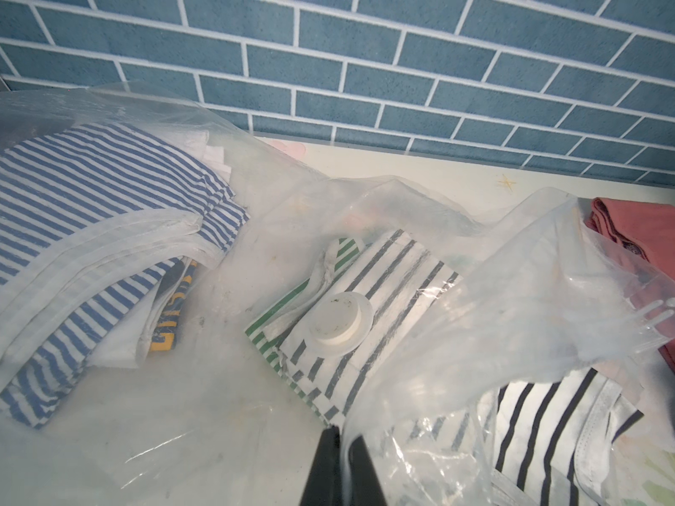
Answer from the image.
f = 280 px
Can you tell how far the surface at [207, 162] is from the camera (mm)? It's about 334 millimeters away.
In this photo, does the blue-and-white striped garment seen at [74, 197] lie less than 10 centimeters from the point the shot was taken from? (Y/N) N
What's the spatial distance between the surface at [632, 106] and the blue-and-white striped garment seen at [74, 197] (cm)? Around 70.7 centimeters.
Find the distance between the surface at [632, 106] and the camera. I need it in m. The surface at [632, 106] sits about 0.418 meters away.
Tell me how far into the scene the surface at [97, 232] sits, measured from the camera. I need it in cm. I'd say 24.5 centimeters.
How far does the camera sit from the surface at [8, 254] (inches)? That's 8.8 inches.
